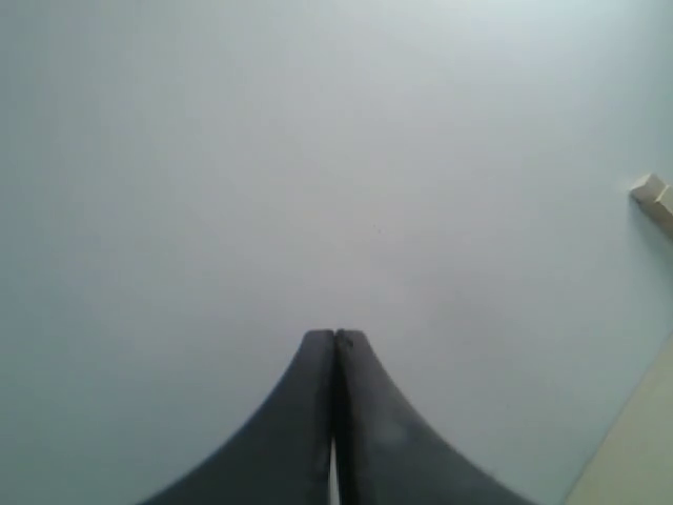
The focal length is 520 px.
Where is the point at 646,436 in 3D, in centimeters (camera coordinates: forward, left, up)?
(84.8, -50.5, -33.6)

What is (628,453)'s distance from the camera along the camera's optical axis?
84.9cm

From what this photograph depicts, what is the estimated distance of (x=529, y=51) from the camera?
1.025 meters

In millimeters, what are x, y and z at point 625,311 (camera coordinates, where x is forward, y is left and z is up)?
(980, -544, -155)

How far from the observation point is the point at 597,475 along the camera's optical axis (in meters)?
0.868

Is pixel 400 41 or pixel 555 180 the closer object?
pixel 400 41

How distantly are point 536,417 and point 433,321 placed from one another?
0.242 m

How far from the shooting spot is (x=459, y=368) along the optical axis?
86.1 centimetres

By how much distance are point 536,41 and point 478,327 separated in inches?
22.96

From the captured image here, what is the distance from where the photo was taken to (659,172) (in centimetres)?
106.9

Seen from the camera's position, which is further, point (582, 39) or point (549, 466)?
point (582, 39)

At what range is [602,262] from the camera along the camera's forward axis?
0.992m

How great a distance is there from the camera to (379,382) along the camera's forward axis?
0.091 m

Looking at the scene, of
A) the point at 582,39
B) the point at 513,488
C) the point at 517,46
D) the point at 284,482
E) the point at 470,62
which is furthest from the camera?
the point at 582,39

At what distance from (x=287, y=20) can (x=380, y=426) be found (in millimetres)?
776

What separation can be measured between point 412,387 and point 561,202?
18.15 inches

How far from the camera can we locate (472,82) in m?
0.939
